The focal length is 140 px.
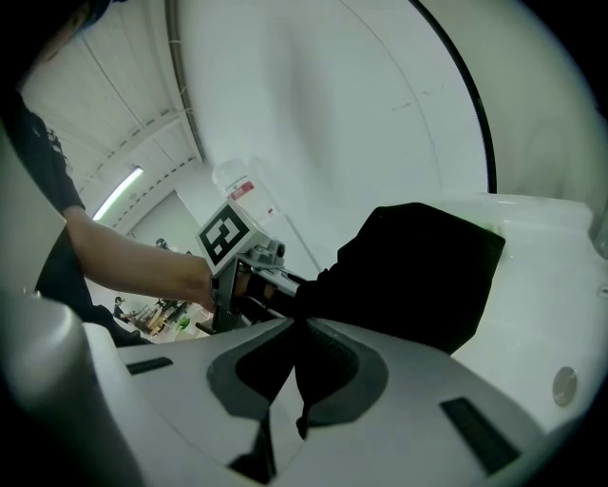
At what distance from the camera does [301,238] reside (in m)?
1.06

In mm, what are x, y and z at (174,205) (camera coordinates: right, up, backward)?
(-3280, 961, -2823)

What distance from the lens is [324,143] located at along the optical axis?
0.38m

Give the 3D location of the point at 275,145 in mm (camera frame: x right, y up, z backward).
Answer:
(-127, 446, -565)

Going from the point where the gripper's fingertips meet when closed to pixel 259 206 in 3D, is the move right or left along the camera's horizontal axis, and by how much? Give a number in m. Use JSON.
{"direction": "left", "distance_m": 0.298}

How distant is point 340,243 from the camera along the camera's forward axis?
0.69 m

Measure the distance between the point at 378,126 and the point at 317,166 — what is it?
0.852 feet

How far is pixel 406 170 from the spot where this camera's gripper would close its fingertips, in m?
0.35

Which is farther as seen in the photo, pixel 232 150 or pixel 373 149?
pixel 232 150

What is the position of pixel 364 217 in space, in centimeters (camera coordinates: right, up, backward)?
(20.2, 8.9, -45.5)

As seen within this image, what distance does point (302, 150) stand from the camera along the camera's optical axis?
0.47 metres

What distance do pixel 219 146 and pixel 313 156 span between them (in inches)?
58.00

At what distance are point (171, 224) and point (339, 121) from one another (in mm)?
4313

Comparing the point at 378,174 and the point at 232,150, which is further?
the point at 232,150

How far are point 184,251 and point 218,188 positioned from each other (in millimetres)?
3379

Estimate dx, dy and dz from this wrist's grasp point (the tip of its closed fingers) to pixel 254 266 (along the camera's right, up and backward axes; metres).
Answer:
(-0.043, 0.030, -0.031)

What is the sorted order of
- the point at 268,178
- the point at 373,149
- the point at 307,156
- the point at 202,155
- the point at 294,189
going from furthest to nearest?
1. the point at 202,155
2. the point at 268,178
3. the point at 294,189
4. the point at 307,156
5. the point at 373,149

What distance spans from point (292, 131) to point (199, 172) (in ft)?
12.30

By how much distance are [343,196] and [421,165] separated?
27.2 cm

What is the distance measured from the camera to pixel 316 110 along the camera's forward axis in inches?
12.43

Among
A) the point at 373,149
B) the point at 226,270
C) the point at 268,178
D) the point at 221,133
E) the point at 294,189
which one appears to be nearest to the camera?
the point at 226,270

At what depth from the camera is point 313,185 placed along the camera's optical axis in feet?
1.84

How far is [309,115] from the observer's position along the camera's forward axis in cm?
34.4

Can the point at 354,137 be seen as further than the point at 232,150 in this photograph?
No

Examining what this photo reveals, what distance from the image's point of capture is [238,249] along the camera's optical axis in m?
0.14

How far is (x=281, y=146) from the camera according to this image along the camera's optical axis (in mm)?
545
